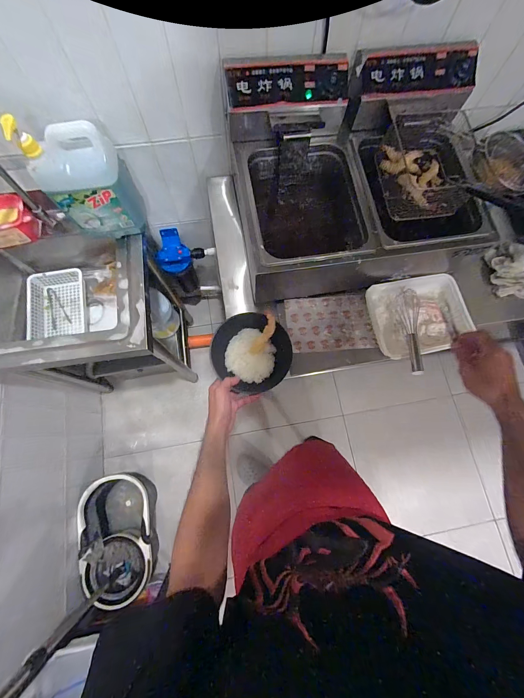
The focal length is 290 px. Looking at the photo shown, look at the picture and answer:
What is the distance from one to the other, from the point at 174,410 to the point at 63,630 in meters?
0.946

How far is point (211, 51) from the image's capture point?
0.623 metres

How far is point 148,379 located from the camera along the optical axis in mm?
1667

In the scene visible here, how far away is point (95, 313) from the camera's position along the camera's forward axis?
103.0 centimetres

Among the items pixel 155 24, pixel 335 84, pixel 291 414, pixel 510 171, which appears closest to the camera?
pixel 155 24

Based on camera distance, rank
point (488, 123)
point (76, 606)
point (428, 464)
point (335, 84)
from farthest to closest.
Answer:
point (428, 464) > point (76, 606) > point (488, 123) > point (335, 84)

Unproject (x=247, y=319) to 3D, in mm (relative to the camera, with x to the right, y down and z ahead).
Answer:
(-34, -71, 696)

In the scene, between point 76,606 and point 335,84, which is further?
point 76,606

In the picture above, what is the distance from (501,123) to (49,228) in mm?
1610

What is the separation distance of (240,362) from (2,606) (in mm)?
991

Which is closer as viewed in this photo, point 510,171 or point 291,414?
point 510,171

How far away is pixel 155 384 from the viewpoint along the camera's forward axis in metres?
1.671

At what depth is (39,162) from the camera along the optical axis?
63.0cm

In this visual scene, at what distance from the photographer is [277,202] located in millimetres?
790

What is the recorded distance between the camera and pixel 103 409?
156.6 cm

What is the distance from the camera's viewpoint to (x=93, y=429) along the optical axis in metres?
1.522

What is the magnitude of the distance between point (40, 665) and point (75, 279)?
113.8 centimetres

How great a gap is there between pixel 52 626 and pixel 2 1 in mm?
1623

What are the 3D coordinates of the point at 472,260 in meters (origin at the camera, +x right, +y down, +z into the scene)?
(0.637, -0.269, 0.881)

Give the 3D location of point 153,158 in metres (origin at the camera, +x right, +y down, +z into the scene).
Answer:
(-0.313, -0.551, 0.842)

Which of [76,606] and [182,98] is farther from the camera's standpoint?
[76,606]

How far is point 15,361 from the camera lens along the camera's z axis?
30.94 inches

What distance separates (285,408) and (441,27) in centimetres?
144.1
